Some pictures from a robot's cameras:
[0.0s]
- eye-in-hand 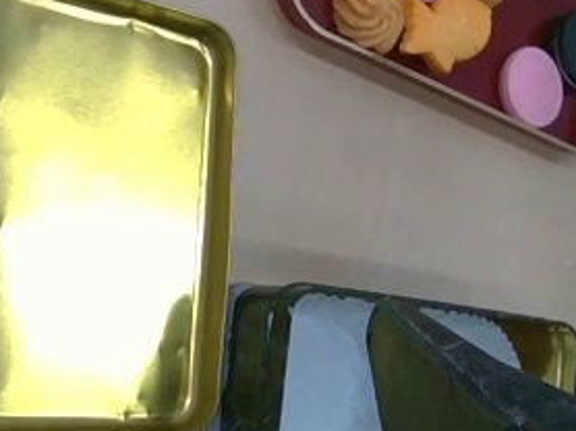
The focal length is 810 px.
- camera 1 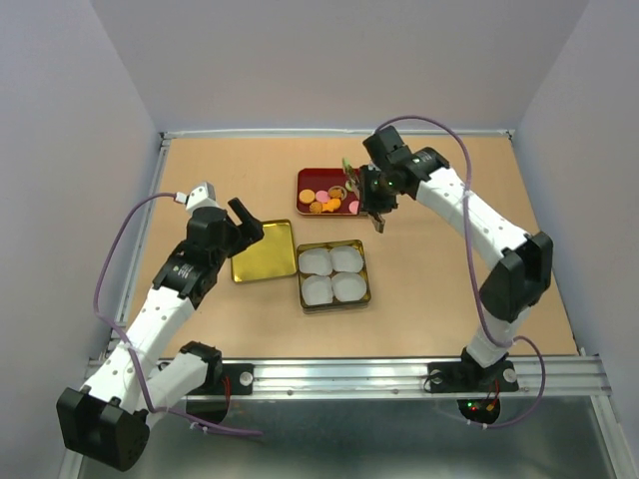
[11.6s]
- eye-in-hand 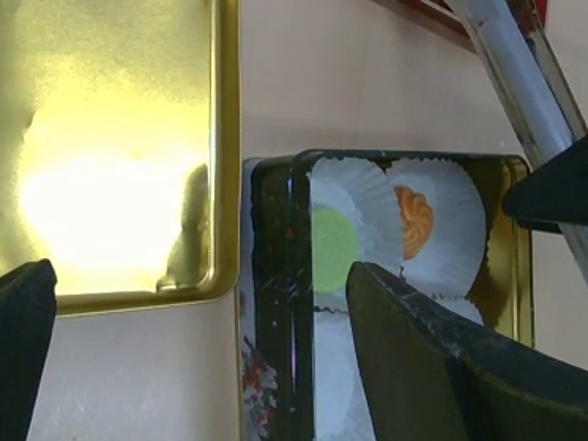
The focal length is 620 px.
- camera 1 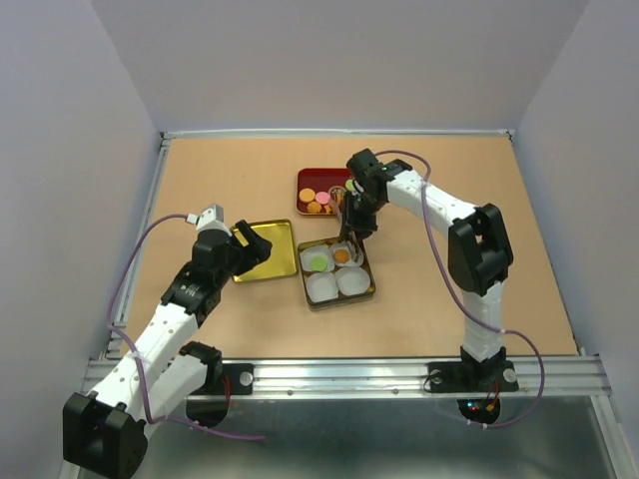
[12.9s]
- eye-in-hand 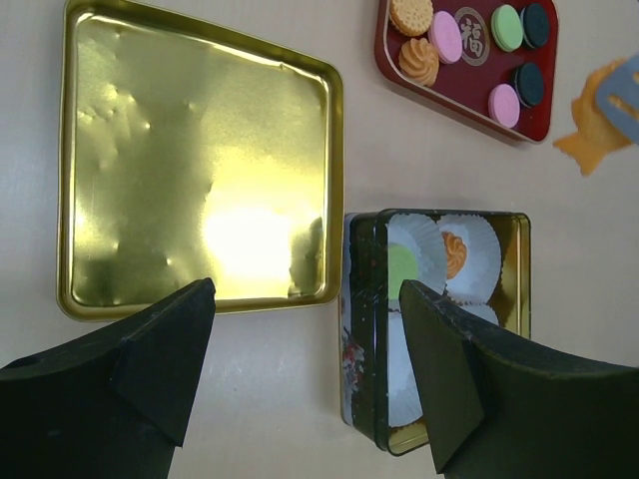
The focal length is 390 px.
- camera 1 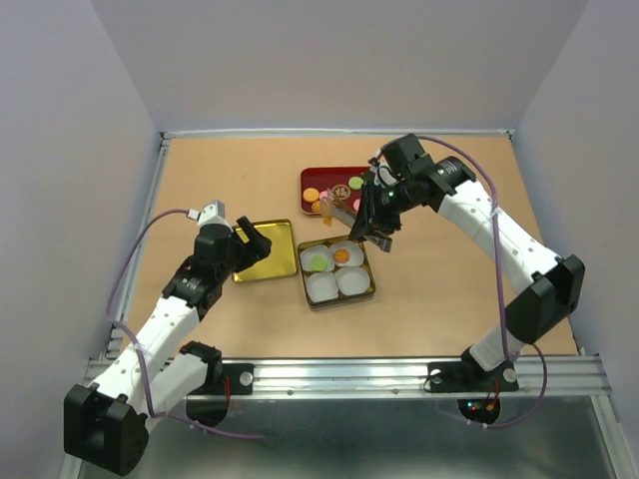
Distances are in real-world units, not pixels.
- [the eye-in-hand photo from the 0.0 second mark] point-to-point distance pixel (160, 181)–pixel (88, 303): 0.06 m
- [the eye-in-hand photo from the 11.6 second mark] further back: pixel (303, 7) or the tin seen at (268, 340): Pixel (303, 7)
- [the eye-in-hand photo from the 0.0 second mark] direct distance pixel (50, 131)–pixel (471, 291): 0.24 m
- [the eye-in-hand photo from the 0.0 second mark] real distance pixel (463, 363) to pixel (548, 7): 0.41 m
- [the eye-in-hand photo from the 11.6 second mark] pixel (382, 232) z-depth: 0.33 m
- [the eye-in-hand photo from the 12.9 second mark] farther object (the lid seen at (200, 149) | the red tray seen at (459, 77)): The red tray
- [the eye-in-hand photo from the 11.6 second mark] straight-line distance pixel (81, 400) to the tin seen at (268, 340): 0.09 m
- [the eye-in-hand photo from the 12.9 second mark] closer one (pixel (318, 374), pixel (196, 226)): Pixel (196, 226)
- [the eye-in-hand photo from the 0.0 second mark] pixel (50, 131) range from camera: 0.31 m
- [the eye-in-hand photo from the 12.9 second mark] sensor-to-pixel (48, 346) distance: 0.20 m
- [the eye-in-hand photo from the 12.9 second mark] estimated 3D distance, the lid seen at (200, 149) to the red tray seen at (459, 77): 0.26 m
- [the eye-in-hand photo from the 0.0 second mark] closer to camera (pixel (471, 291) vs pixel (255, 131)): Pixel (255, 131)
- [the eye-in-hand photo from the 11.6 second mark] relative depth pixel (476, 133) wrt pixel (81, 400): 0.17 m
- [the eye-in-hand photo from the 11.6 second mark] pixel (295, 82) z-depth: 0.33 m
